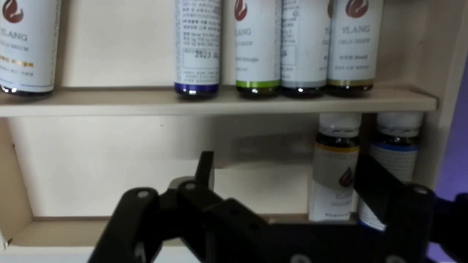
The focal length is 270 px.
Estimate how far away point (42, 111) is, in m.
0.139
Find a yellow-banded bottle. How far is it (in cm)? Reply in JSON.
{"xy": [334, 193], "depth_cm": 15.2}
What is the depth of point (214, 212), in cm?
9.2
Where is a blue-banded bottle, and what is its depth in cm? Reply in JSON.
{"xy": [398, 157], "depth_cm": 14.6}
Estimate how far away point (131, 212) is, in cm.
9.7
